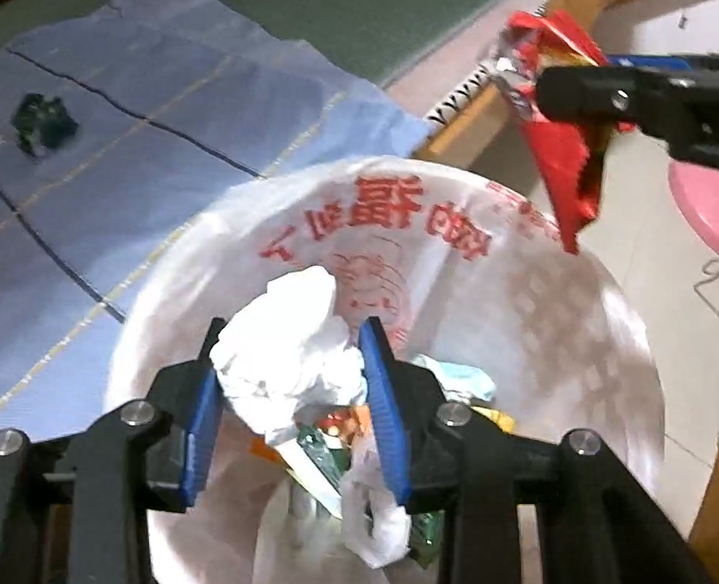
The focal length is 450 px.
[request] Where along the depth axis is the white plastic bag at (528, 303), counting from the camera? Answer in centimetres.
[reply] I'd estimate 29.0 cm.
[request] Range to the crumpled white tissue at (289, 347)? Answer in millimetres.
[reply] Around 98 mm.
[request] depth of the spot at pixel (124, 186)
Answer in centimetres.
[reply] Approximately 33.4 cm.
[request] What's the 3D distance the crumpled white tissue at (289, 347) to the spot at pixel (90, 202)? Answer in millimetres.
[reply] Straight line: 320 mm.
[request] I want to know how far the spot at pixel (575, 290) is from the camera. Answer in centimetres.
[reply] Roughly 25.9 cm from the viewpoint.
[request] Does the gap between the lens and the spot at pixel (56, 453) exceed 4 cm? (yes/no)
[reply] yes
